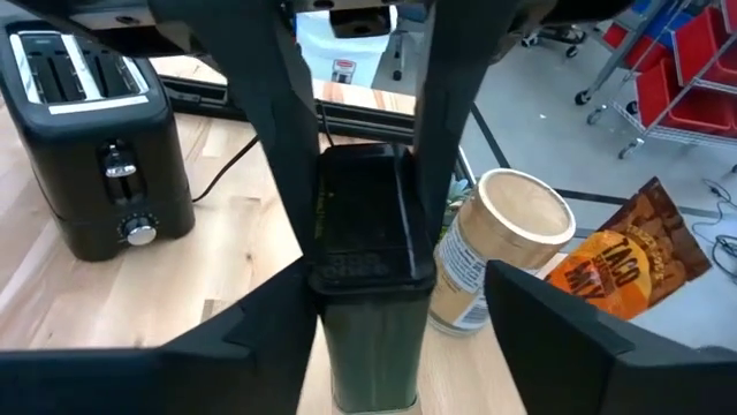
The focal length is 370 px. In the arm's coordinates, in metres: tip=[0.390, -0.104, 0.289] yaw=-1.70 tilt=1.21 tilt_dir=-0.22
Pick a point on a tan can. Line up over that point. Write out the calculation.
Tan can: pixel (513, 226)
Going straight down, the gripper lands at: (406, 273)
Offset right in the image ≈ 0.073 m
Offset up in the image ≈ 0.069 m
Image right, in the arm's axes = (cos(yaw), sin(yaw)) = (cos(-1.70), sin(-1.70)) = (-0.129, -0.992)
Image up, in the arm's axes = (-sin(yaw), cos(yaw)) = (0.992, -0.129)
Move = offset right · image right + offset up · image up = 0.073 · (-0.129, -0.992) + 0.069 · (0.992, -0.129) = (0.059, -0.081) m
Goal = tip + move = (0.390, -0.104) + (0.059, -0.081) = (0.449, -0.185) m
Length of the move = √(0.059² + (-0.081)²) = 0.100 m
Lined up to begin with (within 0.02 m)? 0.100 ≥ 0.02, so no
